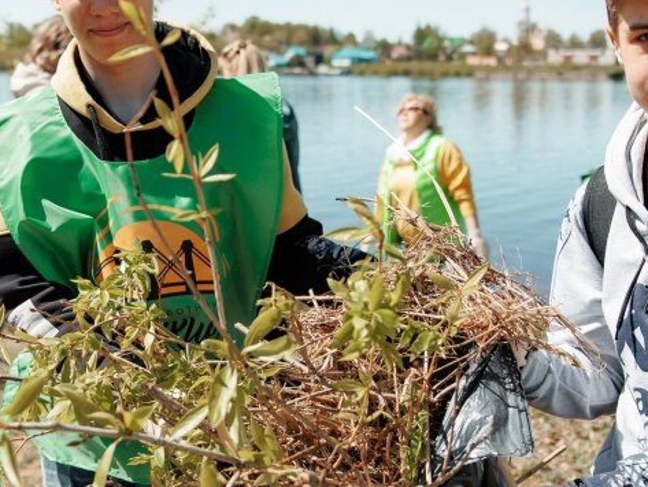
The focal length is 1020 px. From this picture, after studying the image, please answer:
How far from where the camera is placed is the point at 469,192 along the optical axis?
530 centimetres

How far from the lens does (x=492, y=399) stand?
1.42 meters

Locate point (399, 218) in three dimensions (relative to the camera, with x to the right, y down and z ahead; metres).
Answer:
(0.11, -0.04, 1.54)

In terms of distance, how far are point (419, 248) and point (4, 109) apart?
938 mm

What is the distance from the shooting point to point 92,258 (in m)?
1.85

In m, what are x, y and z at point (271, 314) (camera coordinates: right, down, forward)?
(-0.05, 0.07, 0.95)

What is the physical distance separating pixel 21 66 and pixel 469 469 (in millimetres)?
3674

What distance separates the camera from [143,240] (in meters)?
1.81

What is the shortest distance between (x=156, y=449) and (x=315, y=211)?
788cm

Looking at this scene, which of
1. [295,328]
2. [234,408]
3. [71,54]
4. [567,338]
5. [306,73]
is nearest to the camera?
[234,408]

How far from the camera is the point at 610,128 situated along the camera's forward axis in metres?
29.6

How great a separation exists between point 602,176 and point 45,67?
3.07 metres

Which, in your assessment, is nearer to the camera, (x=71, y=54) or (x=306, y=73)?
(x=71, y=54)

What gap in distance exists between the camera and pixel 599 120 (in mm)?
33712

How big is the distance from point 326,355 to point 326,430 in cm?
13

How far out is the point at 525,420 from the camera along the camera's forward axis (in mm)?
1439

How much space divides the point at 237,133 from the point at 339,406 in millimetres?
712

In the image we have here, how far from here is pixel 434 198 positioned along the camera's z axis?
4.50m

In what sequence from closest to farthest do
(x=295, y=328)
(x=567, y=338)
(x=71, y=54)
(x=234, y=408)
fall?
(x=234, y=408)
(x=295, y=328)
(x=567, y=338)
(x=71, y=54)

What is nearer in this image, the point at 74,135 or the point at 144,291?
the point at 144,291

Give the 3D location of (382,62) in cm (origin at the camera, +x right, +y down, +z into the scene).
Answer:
(370, -1138, 6496)

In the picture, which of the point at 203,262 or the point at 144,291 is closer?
the point at 144,291

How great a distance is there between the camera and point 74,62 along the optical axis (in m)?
1.94
